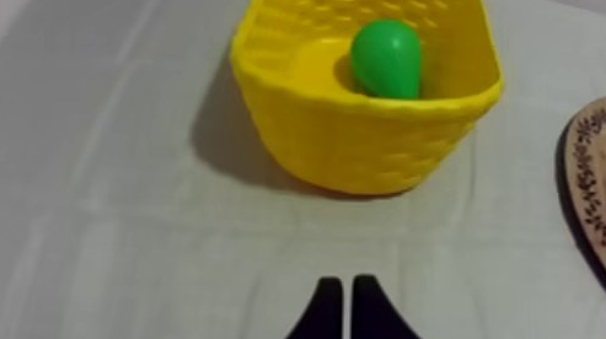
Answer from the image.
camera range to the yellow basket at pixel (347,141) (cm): 32
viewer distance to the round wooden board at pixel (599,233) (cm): 35
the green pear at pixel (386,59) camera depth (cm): 40
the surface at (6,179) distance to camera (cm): 38
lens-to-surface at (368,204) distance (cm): 37
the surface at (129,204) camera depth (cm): 37
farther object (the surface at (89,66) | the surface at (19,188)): surface at (89,66)
